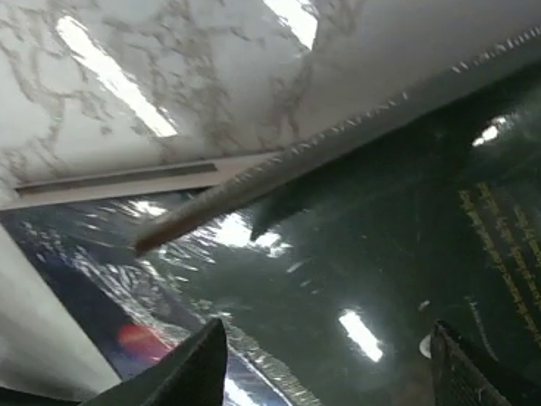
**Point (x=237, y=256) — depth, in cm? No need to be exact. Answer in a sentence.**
Seen from the camera, point (x=237, y=256) lies at a depth of 17 cm.

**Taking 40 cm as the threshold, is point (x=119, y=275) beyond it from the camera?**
Nope.

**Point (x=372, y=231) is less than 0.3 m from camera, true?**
Yep.

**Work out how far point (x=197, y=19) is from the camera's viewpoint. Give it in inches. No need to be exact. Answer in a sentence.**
In this image, the depth of point (x=197, y=19) is roughly 7 in.

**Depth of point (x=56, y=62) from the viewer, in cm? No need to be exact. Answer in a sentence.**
Point (x=56, y=62) has a depth from the camera of 20 cm.

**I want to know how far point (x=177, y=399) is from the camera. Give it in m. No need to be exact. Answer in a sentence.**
Measured from the camera, point (x=177, y=399) is 0.10 m away.

